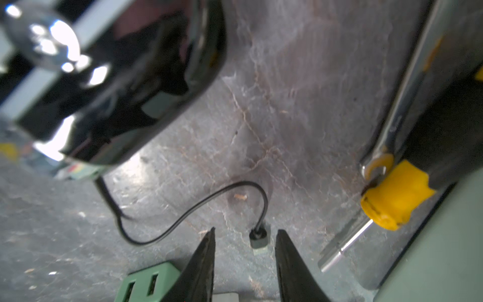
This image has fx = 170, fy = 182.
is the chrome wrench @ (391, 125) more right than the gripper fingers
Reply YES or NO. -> YES
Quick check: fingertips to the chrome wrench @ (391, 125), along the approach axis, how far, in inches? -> 1.0 in
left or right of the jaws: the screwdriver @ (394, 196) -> right
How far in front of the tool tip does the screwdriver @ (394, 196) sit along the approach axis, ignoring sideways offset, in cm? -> 1.8 cm
